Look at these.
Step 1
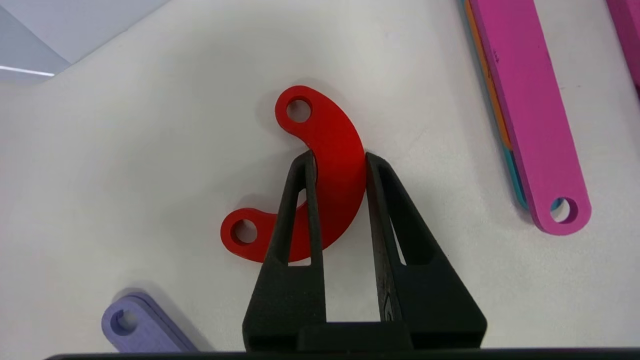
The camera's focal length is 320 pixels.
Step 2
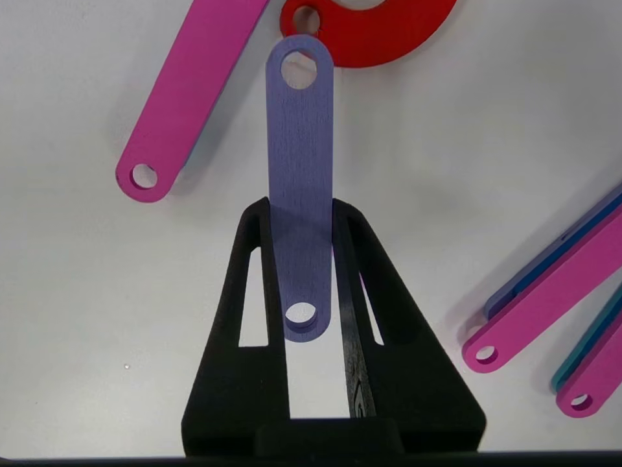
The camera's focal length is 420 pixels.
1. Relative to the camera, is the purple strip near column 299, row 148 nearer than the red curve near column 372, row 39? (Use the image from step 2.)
Yes.
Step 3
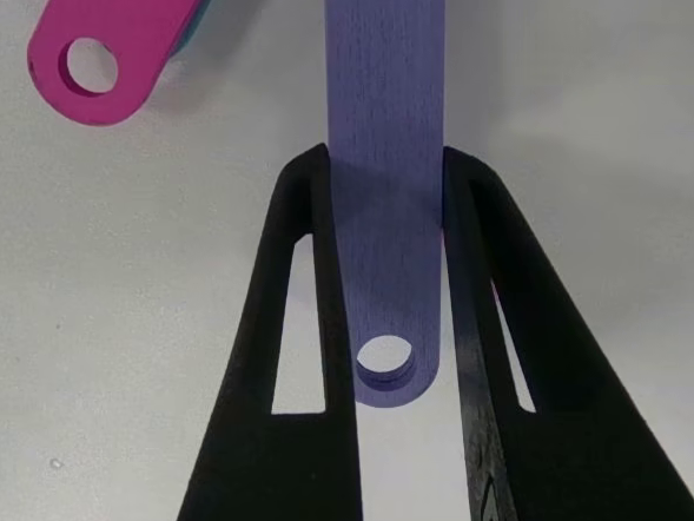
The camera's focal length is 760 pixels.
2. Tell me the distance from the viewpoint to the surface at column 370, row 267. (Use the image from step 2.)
It's 4.2 in away.
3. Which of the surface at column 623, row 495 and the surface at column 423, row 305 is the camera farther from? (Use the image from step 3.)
The surface at column 423, row 305 is more distant.
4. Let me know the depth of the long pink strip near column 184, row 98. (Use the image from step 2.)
Around 5.3 in.
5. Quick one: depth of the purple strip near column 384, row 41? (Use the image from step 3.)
That's 4.3 in.
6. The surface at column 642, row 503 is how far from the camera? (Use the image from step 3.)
It's 2.8 in away.
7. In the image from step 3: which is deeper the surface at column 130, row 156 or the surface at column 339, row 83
The farther one is the surface at column 130, row 156.
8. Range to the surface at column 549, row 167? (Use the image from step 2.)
The surface at column 549, row 167 sits about 6.7 in away.
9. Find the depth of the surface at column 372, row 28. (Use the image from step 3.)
4.3 in or so.
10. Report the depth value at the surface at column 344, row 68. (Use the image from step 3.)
It's 4.4 in away.
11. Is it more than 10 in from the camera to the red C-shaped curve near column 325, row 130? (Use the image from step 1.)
No.
